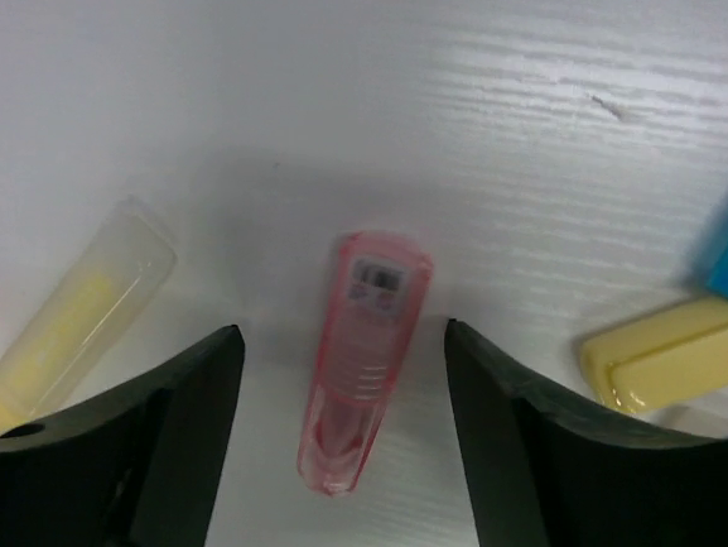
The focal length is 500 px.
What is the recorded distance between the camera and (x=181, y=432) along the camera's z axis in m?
0.099

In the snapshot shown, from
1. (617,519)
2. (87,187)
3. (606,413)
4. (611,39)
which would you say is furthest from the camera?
(87,187)

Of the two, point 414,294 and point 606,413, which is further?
point 414,294

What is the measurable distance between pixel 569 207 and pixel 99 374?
161 mm

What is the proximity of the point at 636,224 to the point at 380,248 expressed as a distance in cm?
7.2

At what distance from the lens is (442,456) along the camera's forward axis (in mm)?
160

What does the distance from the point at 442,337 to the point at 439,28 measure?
88 mm

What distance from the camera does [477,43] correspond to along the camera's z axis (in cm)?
13.4

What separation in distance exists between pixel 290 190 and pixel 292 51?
0.039 metres

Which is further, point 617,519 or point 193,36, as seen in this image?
point 193,36

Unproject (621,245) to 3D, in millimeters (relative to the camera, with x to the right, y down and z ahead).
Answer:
(73, -8, 140)

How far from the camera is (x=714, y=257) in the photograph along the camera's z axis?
0.138m

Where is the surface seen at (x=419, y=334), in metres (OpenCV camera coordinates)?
(0.017, 0.018, 0.153)

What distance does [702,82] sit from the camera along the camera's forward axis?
0.425ft

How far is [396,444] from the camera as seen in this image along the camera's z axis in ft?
0.527

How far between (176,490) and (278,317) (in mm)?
68

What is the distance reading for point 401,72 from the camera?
0.138 m

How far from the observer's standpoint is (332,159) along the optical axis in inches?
5.73

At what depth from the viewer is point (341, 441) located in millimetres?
158

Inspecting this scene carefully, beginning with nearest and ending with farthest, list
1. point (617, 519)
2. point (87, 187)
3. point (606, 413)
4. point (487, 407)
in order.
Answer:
point (617, 519), point (606, 413), point (487, 407), point (87, 187)

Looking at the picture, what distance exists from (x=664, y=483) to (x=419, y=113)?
11.4 centimetres

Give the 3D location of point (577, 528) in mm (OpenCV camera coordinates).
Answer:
(27, 32, 63)

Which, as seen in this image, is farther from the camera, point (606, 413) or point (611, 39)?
point (611, 39)
